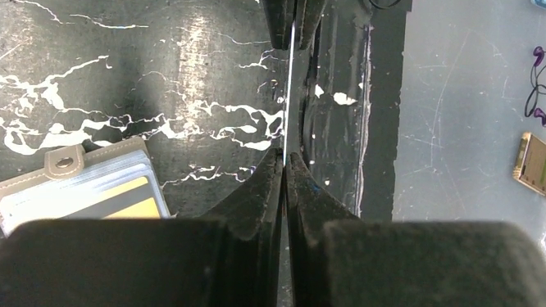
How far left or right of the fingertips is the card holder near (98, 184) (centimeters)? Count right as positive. -13.1
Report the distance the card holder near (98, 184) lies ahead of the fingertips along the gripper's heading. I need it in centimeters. 3.8
